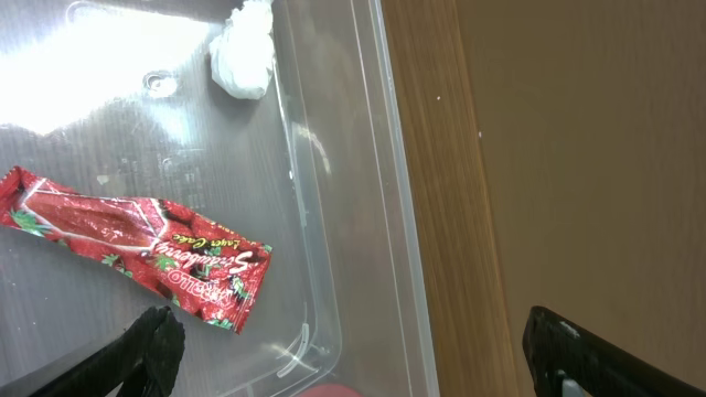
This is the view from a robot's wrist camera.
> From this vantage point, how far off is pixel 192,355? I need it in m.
Around 0.215 m.
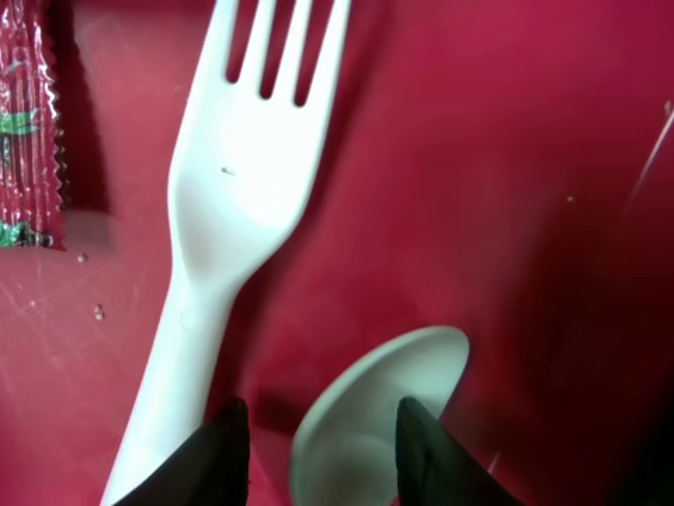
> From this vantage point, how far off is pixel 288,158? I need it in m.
Around 0.081 m.
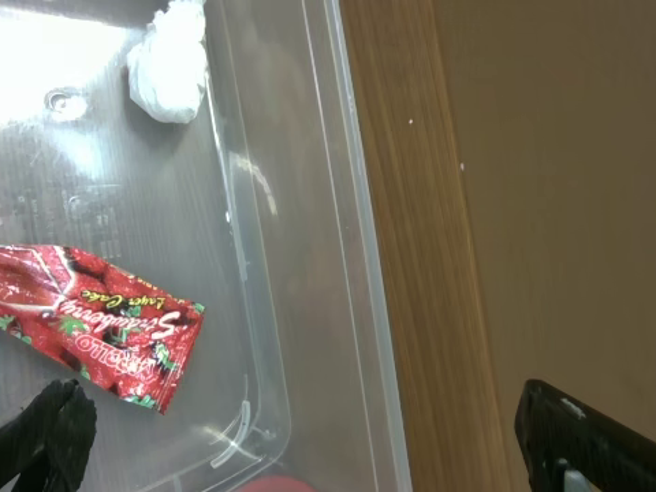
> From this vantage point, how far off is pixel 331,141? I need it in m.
Around 0.209 m.
